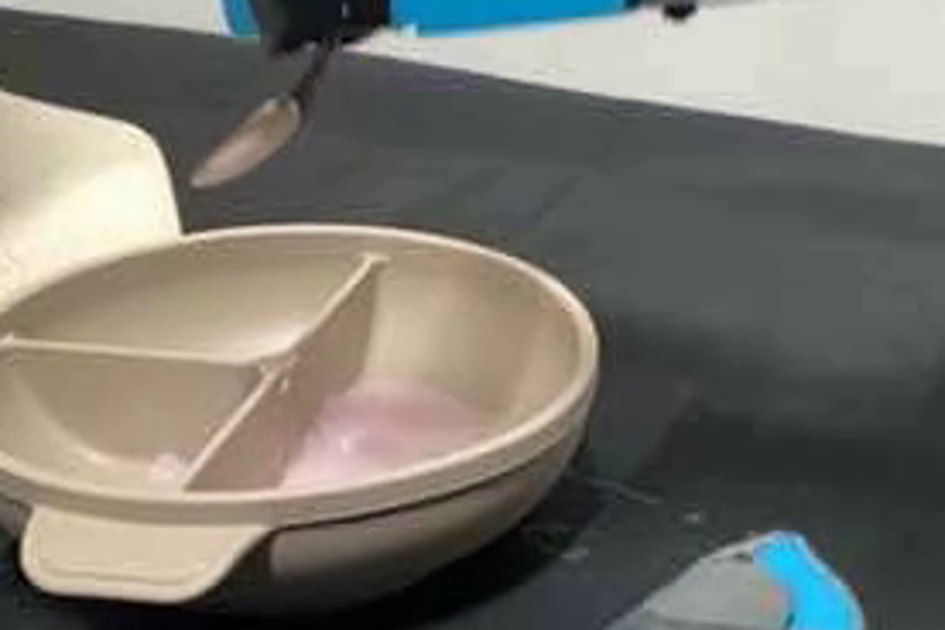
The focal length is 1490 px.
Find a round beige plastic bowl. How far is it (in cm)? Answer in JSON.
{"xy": [128, 405], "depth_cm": 42.1}
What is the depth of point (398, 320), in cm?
47.1
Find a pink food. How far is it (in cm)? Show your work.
Position in the image: (378, 429)
Endpoints: (298, 449), (467, 407)
Apparent size = √((467 - 298)² + (449 - 407)²) = 174 px
Real size ≈ 5.2 cm
Distance = focal length × real size / apparent size = 1490 × 5.2 / 174 = 44.5 cm
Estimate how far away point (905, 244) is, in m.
0.571
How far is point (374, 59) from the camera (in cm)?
76.4
